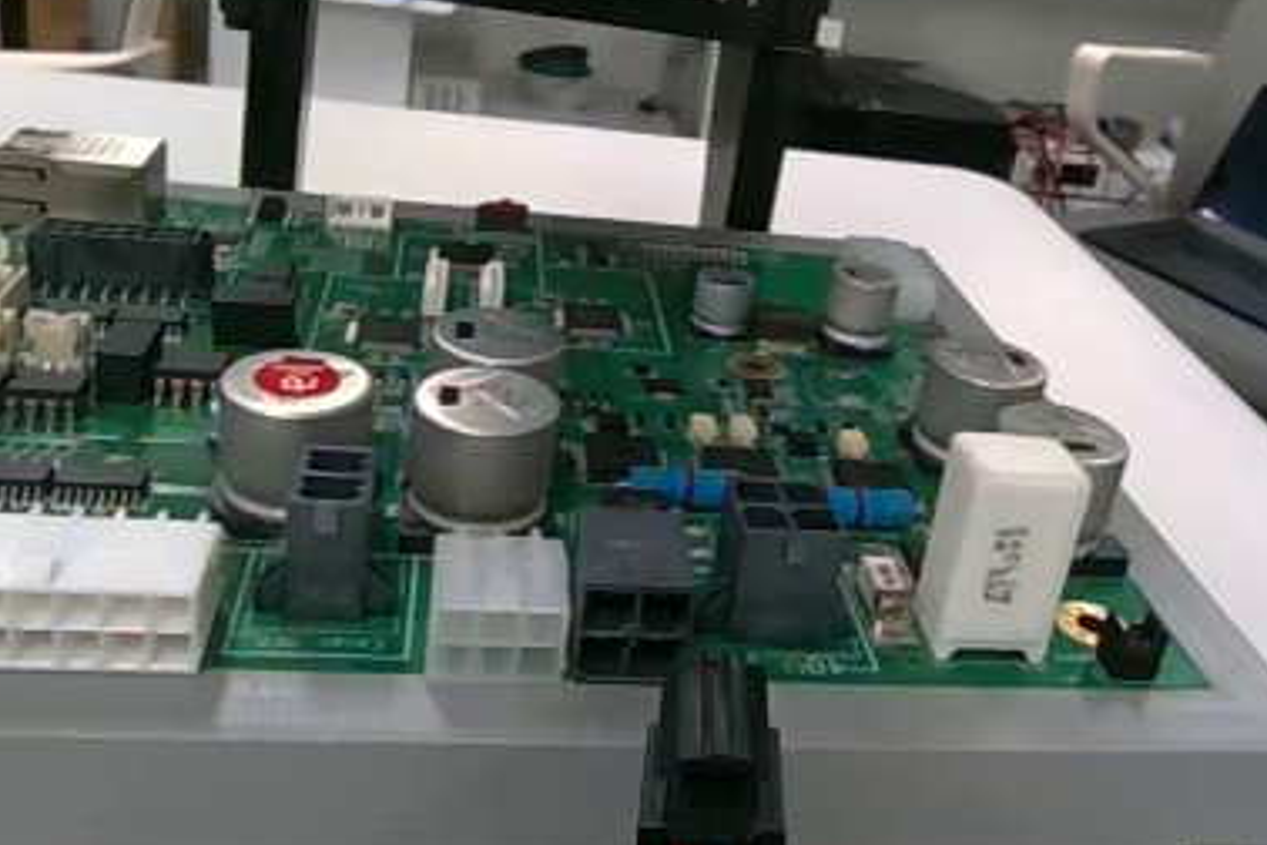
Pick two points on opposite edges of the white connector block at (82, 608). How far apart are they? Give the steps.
Actual size ≈ 1.5 cm
Endpoints: (81, 667), (84, 520)
Size in pixels = √((84 − 81)² + (667 − 520)²) = 147 px
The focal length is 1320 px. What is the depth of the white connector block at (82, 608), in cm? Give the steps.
Depth = focal length × actual size ÷ size in pixels = 1320 × 1.5 ÷ 147 = 13.5 cm
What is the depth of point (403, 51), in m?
2.608
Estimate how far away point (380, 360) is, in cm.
20.9
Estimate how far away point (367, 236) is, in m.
0.254
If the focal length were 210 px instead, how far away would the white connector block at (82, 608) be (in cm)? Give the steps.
Depth = focal length × actual size ÷ size in pixels = 210 × 1.5 ÷ 147 = 2.1 cm
